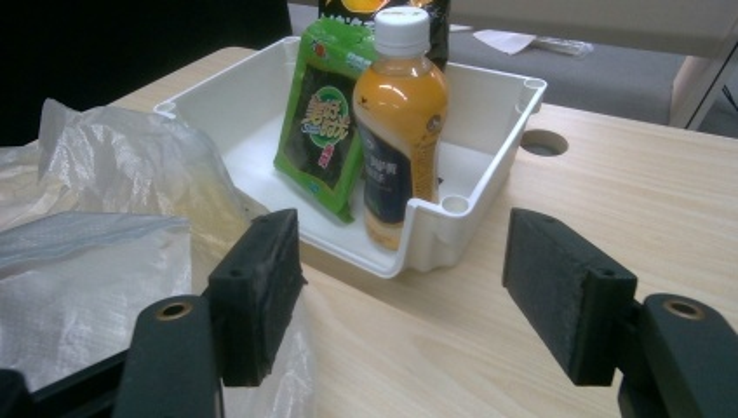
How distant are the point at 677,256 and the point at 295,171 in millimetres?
316

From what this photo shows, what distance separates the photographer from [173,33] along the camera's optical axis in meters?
1.280

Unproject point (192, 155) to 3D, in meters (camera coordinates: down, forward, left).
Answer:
(-0.033, 0.232, 0.108)

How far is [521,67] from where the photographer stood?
77.59 inches

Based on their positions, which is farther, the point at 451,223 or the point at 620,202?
the point at 620,202

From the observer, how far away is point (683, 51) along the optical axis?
125.6 centimetres

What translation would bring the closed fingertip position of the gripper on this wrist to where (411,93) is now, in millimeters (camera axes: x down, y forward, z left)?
(-71, 98, -15)

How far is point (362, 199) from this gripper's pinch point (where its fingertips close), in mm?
217

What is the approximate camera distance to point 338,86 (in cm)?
30.7

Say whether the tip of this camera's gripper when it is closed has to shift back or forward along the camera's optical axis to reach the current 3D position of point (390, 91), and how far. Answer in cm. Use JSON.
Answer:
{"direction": "forward", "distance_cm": 9.9}

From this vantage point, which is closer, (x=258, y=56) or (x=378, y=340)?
(x=378, y=340)

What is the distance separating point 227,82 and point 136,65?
1087mm

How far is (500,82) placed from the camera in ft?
1.116

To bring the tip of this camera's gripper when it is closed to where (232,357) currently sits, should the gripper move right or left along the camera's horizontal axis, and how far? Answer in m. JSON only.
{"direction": "left", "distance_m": 0.035}

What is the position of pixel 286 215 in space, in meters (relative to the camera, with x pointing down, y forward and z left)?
(0.002, 0.098, 0.021)

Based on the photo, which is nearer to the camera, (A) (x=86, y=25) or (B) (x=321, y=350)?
(B) (x=321, y=350)

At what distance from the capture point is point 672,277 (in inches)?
10.65

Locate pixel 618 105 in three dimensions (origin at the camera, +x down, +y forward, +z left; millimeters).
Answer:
(-459, 1659, -1106)

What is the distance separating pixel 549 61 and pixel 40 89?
7.052 ft

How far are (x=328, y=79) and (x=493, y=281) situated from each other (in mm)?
206

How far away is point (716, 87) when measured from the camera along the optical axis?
123.8cm

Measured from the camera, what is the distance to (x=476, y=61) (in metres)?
2.045

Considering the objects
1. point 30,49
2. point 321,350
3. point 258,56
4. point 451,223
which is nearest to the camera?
point 451,223

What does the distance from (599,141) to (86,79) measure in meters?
1.334

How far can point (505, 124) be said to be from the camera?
14.05 inches

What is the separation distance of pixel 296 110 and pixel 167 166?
14.7 centimetres

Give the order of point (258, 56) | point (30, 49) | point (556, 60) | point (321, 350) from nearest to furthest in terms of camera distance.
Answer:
1. point (321, 350)
2. point (258, 56)
3. point (30, 49)
4. point (556, 60)
